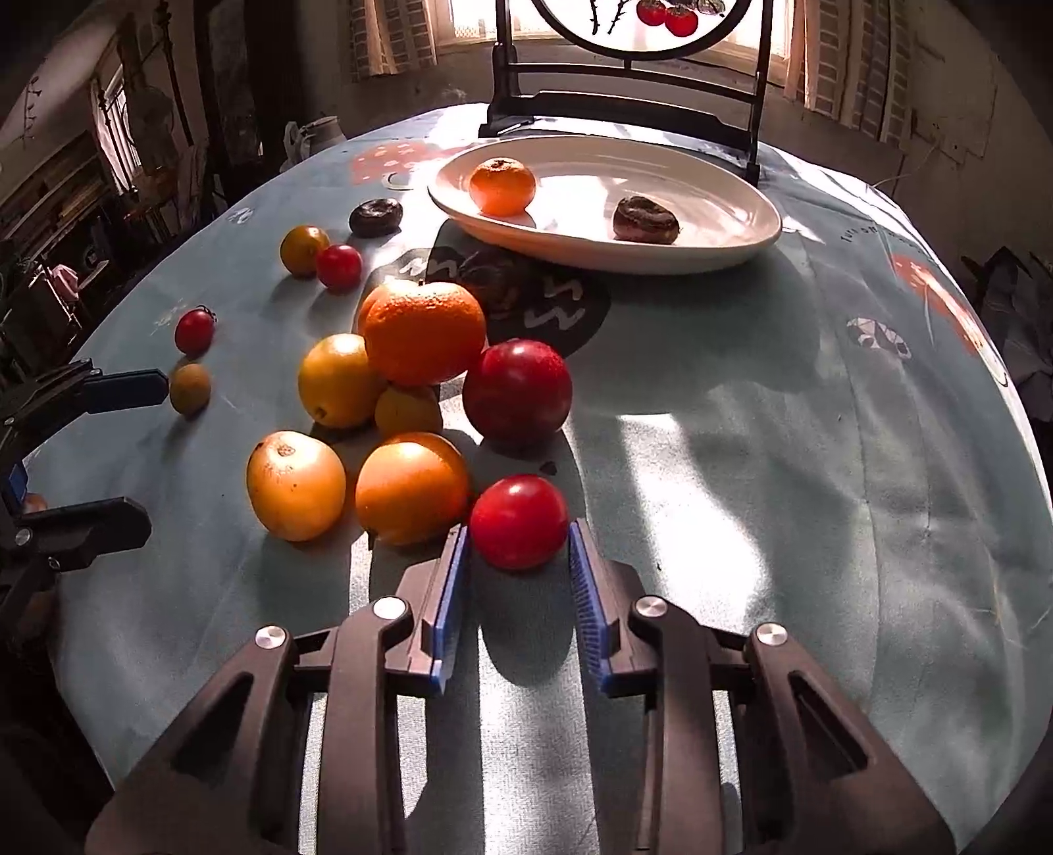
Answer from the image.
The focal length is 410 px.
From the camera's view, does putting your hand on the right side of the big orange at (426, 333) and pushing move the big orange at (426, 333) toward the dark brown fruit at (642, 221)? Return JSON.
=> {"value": "no"}
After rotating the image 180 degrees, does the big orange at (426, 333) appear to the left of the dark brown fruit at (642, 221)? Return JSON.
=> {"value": "no"}
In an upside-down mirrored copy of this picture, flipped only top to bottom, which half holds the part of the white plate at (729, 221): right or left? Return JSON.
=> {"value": "right"}
